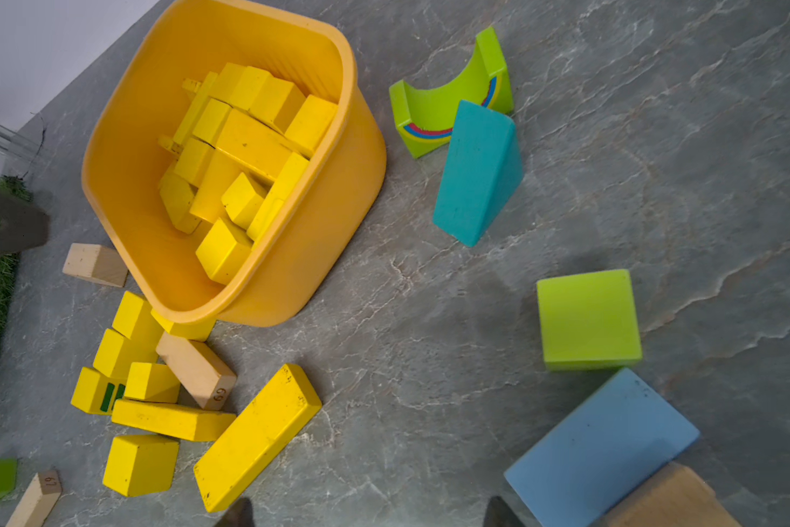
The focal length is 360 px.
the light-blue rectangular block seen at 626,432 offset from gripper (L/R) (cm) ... 9.2 to the right
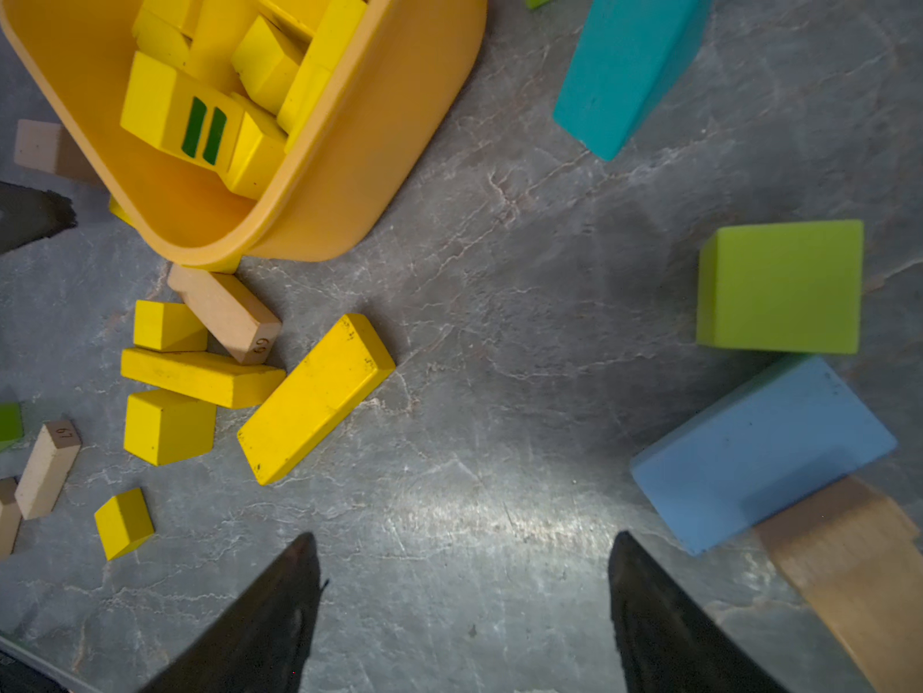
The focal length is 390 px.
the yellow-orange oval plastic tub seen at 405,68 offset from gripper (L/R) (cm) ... 1.9 to the left
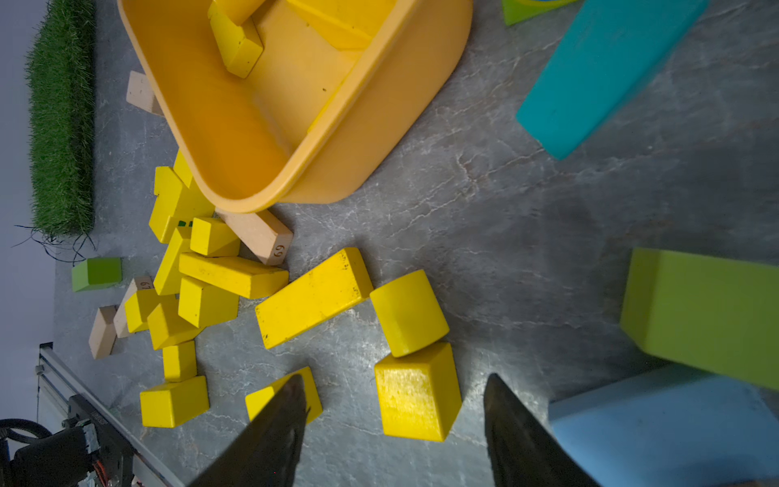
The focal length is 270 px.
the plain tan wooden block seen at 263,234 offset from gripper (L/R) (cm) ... 9.0 to the left
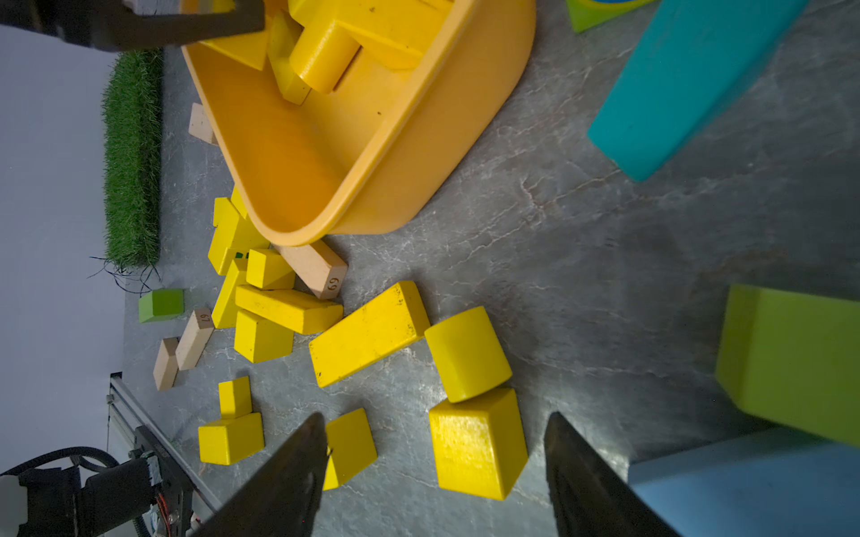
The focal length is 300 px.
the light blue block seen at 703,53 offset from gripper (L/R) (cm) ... 7.5 to the right
